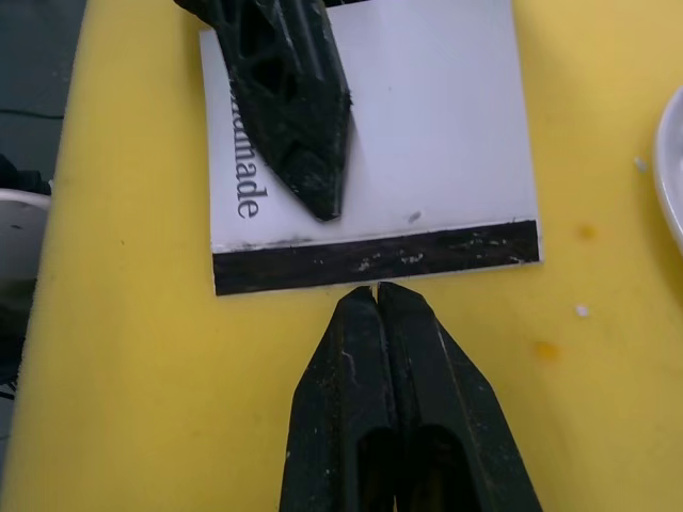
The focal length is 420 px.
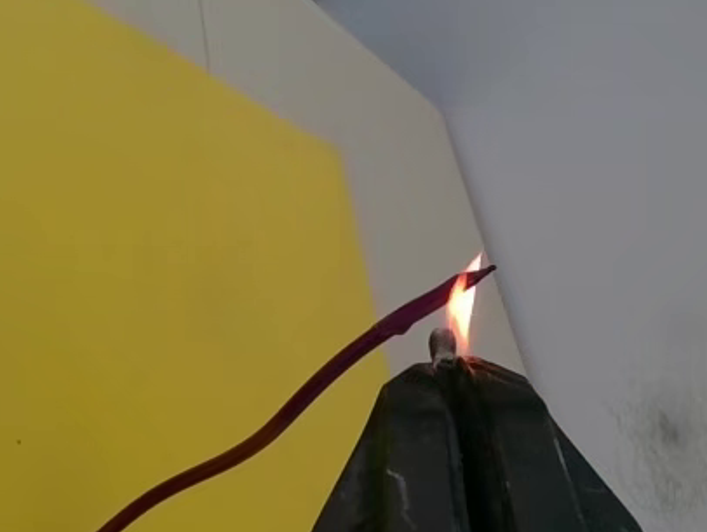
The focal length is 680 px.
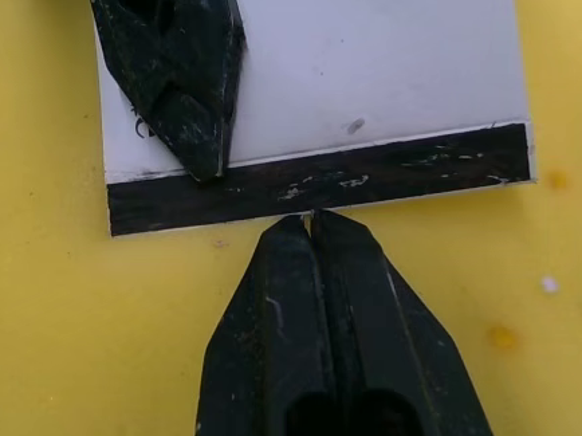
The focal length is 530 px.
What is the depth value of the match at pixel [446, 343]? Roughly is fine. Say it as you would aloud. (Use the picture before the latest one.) ten centimetres
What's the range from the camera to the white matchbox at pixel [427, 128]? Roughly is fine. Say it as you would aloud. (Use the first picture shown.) eleven centimetres
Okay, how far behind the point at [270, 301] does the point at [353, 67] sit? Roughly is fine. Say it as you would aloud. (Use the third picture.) three centimetres
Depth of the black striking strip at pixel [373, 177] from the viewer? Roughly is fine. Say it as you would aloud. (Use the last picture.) ten centimetres
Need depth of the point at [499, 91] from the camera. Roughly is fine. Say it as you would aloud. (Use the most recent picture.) ten centimetres
